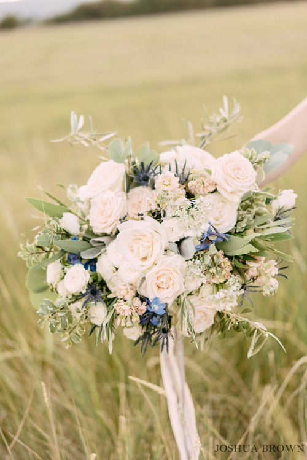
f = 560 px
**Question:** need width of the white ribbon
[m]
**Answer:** 0.038 m

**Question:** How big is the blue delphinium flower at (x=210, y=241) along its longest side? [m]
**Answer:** 0.046 m

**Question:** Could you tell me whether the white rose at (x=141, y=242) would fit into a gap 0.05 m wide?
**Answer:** no

